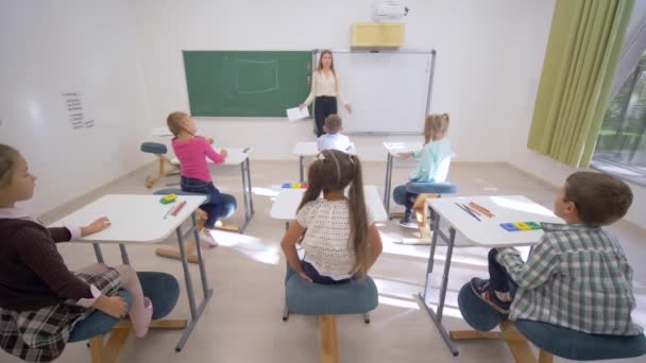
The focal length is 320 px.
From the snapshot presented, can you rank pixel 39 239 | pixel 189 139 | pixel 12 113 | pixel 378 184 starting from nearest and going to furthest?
1. pixel 39 239
2. pixel 189 139
3. pixel 12 113
4. pixel 378 184

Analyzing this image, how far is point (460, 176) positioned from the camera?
4598 millimetres

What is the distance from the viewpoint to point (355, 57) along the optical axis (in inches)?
183

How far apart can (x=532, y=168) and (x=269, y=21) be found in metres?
4.26

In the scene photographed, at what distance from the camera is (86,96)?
12.4 ft

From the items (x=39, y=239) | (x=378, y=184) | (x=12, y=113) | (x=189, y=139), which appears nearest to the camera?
(x=39, y=239)

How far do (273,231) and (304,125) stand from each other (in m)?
2.45

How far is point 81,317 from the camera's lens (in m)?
1.22

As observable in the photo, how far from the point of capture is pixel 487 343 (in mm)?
1772

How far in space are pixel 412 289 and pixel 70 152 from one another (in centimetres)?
383

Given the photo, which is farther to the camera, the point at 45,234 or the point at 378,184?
the point at 378,184

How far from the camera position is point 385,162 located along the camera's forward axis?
16.9ft

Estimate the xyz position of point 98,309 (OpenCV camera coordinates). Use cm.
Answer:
(-89, 50, 126)

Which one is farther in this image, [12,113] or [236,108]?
[236,108]

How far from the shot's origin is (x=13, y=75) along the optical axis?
2.90m

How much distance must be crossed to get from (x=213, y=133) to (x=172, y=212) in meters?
3.70

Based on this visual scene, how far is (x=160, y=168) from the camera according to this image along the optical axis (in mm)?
4410

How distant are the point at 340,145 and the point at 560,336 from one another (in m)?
2.07

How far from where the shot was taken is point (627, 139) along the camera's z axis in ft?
11.4

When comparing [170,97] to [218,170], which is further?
[170,97]

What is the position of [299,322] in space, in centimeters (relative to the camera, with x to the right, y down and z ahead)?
(-14, 84, 191)

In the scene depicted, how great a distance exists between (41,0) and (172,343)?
359cm

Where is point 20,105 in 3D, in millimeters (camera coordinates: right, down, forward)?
(-2812, -707, 2975)
